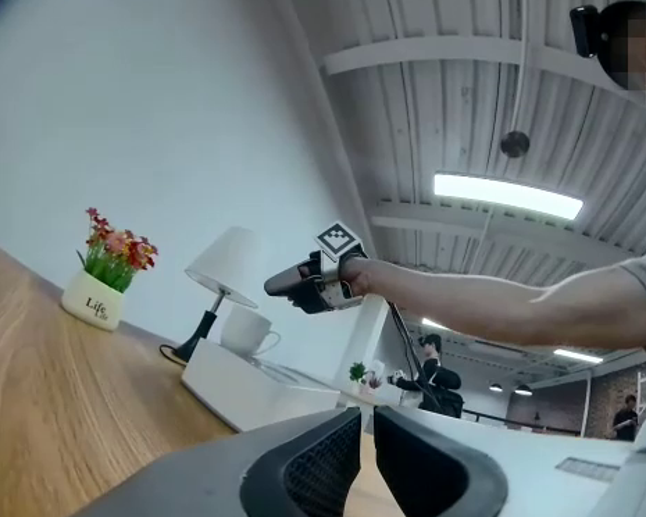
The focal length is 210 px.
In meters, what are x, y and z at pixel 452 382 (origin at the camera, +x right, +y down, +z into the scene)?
(0.912, 0.874, 1.147)

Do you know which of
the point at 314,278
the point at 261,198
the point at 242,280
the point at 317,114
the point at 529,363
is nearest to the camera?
the point at 314,278

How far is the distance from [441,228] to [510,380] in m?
3.64

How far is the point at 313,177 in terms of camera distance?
66.50 inches

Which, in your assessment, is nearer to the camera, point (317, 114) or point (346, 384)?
point (317, 114)

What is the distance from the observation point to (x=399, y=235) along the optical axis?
280.8cm

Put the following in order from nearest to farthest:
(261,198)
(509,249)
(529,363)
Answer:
(261,198) < (509,249) < (529,363)

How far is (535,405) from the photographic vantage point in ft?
7.40

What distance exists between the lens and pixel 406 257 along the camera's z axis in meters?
3.11

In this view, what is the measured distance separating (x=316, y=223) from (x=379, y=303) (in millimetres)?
1681

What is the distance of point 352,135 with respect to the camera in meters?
1.87

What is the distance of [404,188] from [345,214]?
0.77m

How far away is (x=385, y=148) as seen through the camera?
6.482 feet

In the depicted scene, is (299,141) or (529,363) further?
(529,363)

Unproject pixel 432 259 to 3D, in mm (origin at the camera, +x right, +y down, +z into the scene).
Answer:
(1613, -28, 2853)

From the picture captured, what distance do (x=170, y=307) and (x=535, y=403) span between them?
5.82 m

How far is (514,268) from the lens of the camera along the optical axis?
2.12m

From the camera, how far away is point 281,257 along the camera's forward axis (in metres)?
1.53

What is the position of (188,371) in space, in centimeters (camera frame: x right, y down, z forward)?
(-22.9, 17.5, 29.2)

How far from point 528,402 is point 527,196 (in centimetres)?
446.4

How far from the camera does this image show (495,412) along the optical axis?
2.49m

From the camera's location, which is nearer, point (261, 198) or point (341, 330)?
point (261, 198)

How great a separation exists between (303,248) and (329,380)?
1.71m
